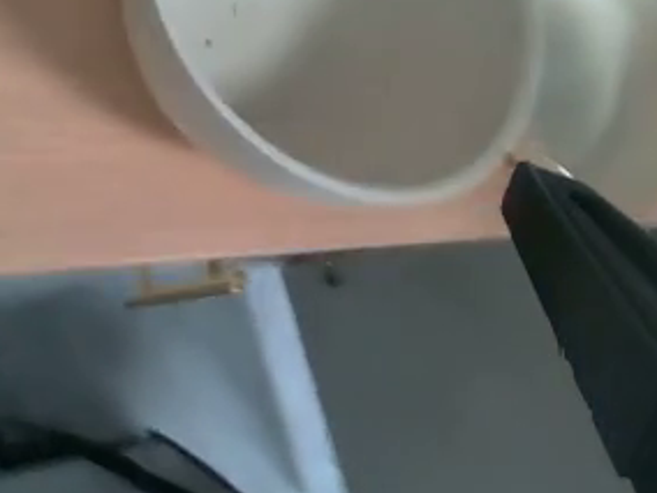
Prompt: closer one? the spot at (327, 151) / the spot at (352, 334)
Tell me briefly.
Response: The spot at (327, 151) is in front.

Prompt: closer one? the spot at (424, 214) / the spot at (40, 427)
Tell me briefly.
Response: The spot at (424, 214) is in front.

Prompt: closer one? the spot at (248, 454) / the spot at (403, 383)
Tell me briefly.
Response: The spot at (403, 383) is in front.

Prompt: Find the distance between the spot at (387, 336) and the camera. Measure in millimeters. Tell me briefly.
Response: Maybe 889 mm.

Prompt: Length of the straight line joining the spot at (248, 454) and the spot at (424, 214), in millimeters? Tell me briefly.
Response: My estimate is 866 mm.

Prompt: Calculate the distance from the spot at (327, 151) to the spot at (387, 336). Measure in millimeters. Tell me briefly.
Response: Straight line: 644 mm.

